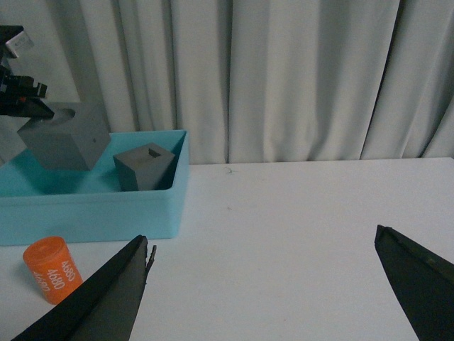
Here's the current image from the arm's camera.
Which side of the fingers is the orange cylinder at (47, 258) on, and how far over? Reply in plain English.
Looks like 9.2 inches left.
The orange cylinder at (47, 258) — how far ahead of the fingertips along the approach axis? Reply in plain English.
Approx. 6.8 inches.
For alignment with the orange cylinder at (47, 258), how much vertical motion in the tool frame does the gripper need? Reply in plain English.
A correction of 7.8 inches down.
